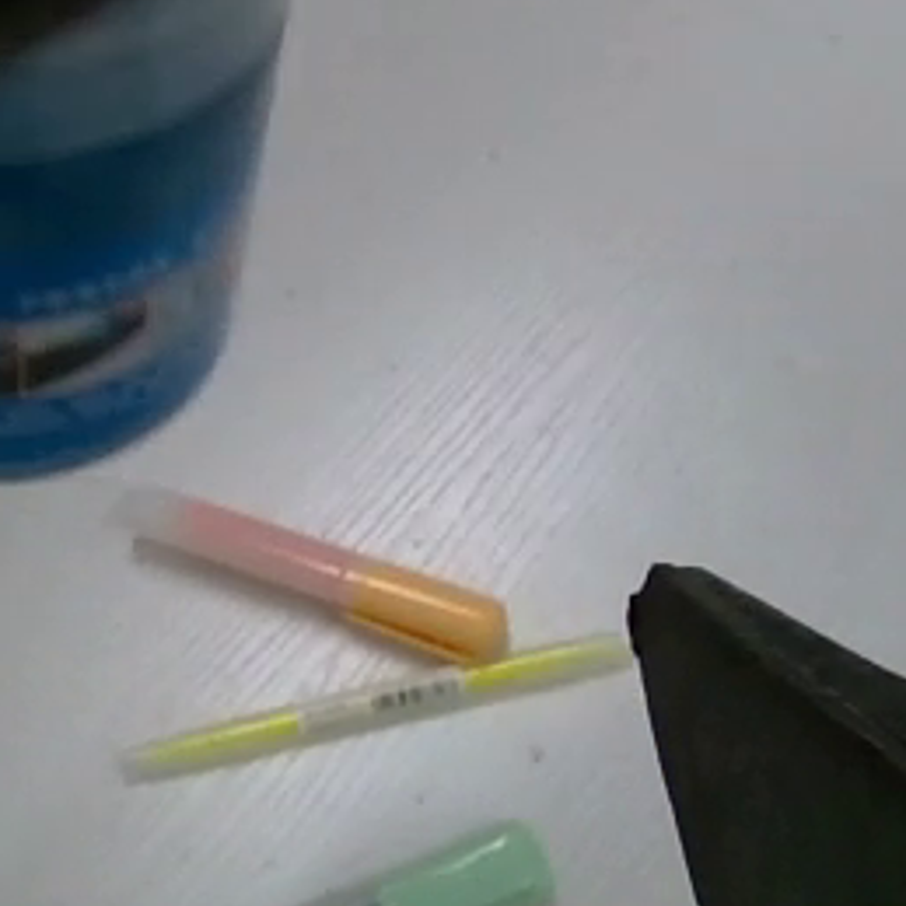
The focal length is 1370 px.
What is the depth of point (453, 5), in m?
0.497
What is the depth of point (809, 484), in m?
0.400
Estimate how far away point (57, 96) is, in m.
0.113
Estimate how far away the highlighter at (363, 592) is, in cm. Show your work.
Physical size ≈ 12.6 cm
Endpoints: (116, 510), (504, 639)
Size in the image = √((504 - 116)² + (639 - 510)²) = 409 px
Depth = focal length · physical size / size in the image = 1370 · 12.6 / 409 = 42.2 cm
